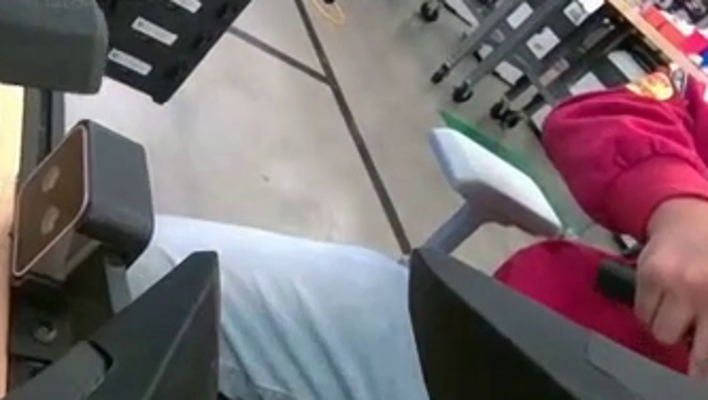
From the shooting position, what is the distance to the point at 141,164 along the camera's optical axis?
221 mm

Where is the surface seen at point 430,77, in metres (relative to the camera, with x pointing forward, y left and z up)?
(4.008, -0.419, 0.703)

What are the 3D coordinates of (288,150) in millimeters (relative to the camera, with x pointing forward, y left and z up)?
(2238, 221, 164)

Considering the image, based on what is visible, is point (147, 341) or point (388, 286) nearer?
point (147, 341)

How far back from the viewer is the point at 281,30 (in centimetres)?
290.2

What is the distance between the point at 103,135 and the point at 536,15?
3.90 m

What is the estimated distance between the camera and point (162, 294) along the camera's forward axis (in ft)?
0.28

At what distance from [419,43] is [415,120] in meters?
1.23

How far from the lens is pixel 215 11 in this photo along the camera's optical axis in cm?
63.8

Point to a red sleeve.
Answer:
[666,167]

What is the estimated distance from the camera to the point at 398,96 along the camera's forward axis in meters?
3.38

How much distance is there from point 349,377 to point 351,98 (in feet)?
7.63

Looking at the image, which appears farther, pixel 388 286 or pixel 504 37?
pixel 504 37

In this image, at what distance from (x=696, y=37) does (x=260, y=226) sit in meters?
2.50

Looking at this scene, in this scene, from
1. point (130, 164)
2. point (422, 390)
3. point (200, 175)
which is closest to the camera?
point (130, 164)

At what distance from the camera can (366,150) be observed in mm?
2684

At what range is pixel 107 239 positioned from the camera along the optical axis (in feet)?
0.65

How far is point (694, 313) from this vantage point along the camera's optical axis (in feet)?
1.60
